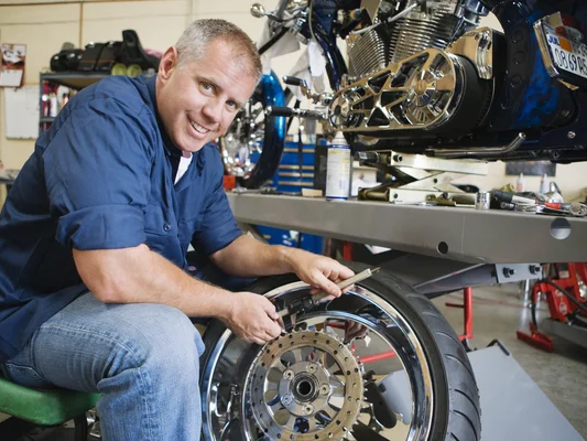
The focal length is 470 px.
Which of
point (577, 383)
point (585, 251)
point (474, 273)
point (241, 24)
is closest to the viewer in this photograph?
point (585, 251)

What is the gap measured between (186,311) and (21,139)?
234 inches

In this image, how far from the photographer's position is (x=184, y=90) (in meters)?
1.04

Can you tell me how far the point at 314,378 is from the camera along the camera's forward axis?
3.34 ft

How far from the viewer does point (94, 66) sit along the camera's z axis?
4.09 meters

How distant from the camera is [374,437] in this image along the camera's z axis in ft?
3.37

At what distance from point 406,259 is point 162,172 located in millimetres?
712

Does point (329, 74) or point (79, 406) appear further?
point (329, 74)

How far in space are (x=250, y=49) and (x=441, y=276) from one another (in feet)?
2.47

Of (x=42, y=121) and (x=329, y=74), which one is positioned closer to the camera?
(x=329, y=74)

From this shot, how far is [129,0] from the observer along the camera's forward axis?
5465mm

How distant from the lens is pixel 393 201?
4.79ft

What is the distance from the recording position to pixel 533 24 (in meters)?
1.18

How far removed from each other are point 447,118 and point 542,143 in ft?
0.88

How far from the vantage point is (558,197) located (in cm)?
160

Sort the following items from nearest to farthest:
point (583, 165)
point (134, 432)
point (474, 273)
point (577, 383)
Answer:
1. point (134, 432)
2. point (474, 273)
3. point (577, 383)
4. point (583, 165)

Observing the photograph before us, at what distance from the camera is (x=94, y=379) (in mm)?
809

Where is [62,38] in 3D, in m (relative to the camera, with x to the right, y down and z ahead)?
(-2.84, -2.24, 5.68)

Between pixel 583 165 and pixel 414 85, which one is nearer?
pixel 414 85

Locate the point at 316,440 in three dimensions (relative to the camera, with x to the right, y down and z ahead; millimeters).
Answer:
(48, 463, 987)

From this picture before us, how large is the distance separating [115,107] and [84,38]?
5586mm

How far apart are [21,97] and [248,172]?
438cm

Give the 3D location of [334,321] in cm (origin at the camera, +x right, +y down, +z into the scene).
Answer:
(10, 24, 111)
